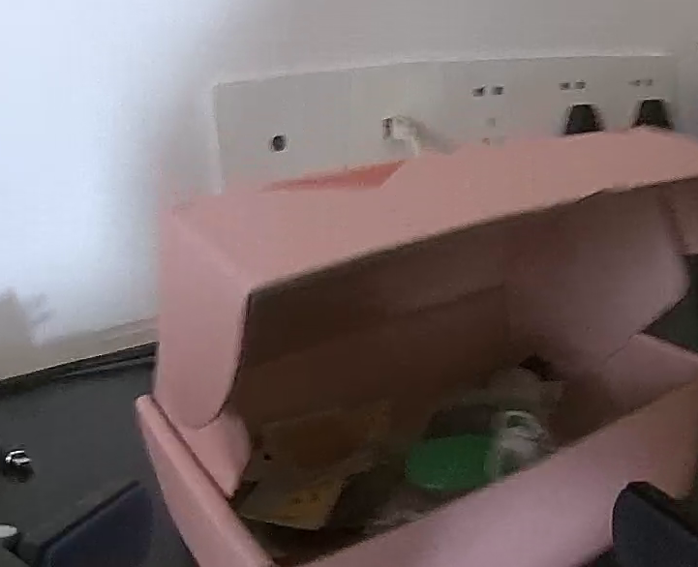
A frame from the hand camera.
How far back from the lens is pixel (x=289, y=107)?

18.6 inches

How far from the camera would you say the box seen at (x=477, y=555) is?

7.5 inches

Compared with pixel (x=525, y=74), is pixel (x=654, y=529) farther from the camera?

No

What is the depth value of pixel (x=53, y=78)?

16.1 inches

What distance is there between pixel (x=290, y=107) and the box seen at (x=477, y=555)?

13.7 inches

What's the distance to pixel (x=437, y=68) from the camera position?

20.0 inches

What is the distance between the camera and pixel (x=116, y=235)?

17.7 inches

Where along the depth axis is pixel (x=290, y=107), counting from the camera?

18.6 inches

